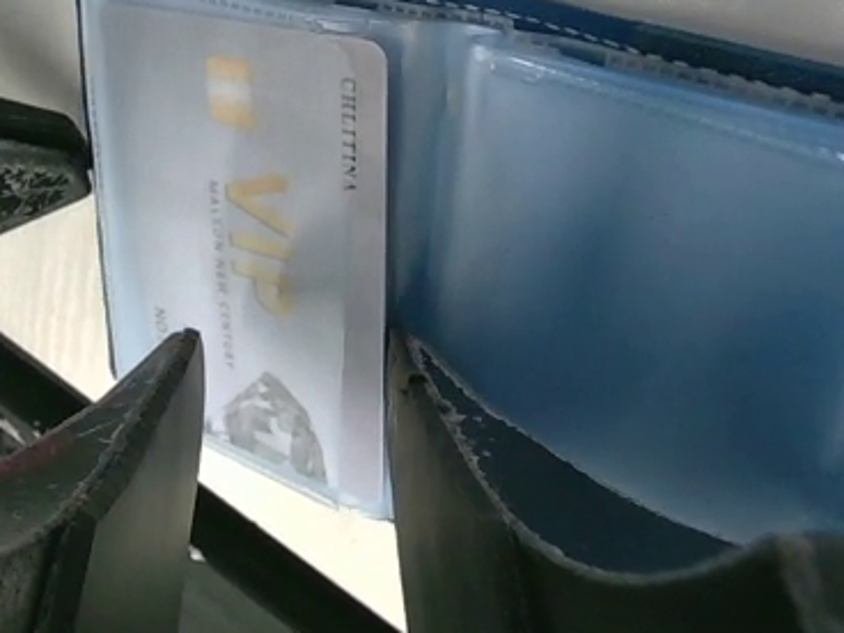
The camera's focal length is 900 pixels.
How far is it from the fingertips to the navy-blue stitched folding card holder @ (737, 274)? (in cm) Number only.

7.0

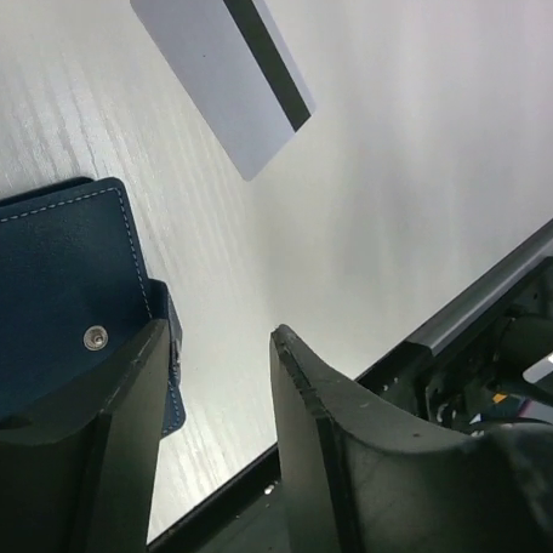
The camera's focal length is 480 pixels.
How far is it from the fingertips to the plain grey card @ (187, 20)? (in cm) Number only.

12.1

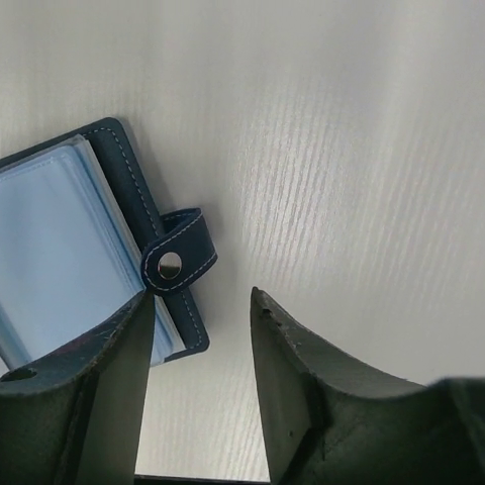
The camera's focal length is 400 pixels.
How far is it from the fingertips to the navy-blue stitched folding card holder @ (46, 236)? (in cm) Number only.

6.3

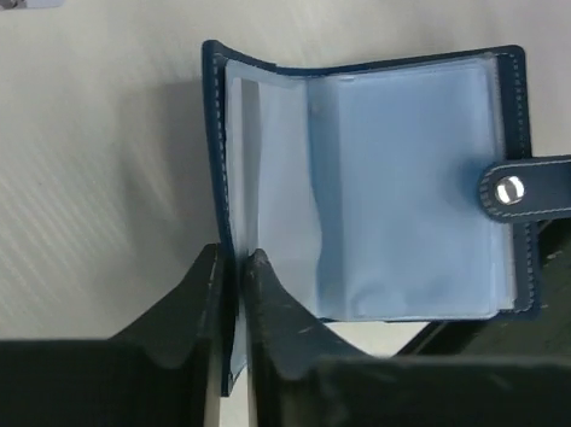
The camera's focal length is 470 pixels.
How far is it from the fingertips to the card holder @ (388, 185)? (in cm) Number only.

7.0

